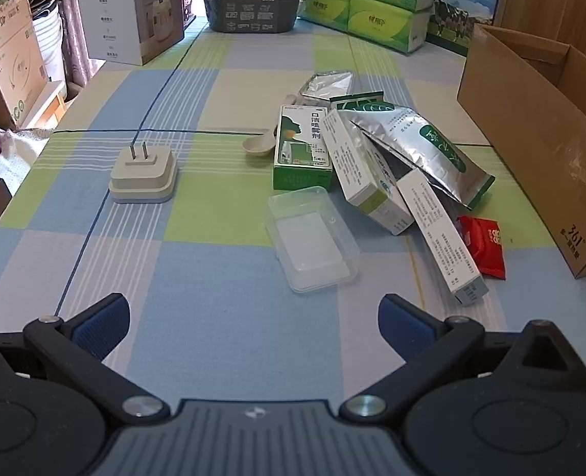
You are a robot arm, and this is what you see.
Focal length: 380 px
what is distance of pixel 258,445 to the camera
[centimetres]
about 5 cm
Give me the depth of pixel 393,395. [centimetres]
about 7 cm
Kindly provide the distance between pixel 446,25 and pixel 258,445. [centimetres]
about 79 cm
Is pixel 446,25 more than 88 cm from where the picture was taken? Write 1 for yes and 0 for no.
0
